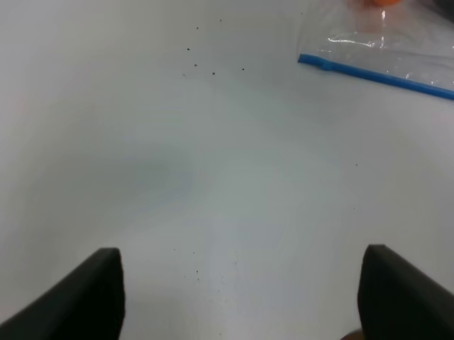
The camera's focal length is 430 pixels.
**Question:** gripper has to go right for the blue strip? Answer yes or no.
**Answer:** yes

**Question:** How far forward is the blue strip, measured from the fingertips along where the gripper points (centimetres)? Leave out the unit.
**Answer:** 40.9

